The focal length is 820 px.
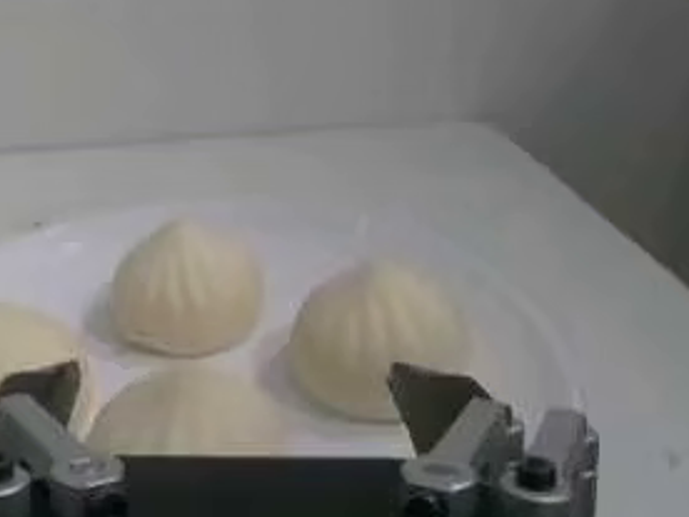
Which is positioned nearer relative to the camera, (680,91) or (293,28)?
(293,28)

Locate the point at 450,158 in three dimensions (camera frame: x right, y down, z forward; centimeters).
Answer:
(8.2, -8.1, 67.9)

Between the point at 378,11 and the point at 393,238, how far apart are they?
269 mm

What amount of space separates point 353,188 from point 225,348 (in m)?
0.241

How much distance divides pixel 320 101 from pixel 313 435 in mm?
411

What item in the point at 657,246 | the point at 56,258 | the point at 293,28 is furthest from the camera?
the point at 657,246

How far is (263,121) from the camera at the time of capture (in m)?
0.706

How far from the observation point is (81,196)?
23.21 inches

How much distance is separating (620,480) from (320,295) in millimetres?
138

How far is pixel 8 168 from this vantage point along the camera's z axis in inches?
24.86

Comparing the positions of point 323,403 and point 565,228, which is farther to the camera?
point 565,228

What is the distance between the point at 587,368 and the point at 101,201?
1.130 feet

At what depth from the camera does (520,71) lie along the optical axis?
2.420 ft

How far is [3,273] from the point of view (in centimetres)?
43.2

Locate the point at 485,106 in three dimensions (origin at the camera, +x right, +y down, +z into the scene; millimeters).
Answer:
(121, -136, 747)

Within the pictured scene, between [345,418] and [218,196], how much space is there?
272 mm

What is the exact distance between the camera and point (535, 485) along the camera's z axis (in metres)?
0.162

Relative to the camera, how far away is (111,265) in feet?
1.543

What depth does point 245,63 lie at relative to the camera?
677 mm

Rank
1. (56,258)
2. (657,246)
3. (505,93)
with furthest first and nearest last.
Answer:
1. (657,246)
2. (505,93)
3. (56,258)

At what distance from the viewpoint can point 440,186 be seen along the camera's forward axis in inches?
24.57

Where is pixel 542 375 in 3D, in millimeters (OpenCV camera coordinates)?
(82, 49, 373)

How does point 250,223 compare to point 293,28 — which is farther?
point 293,28
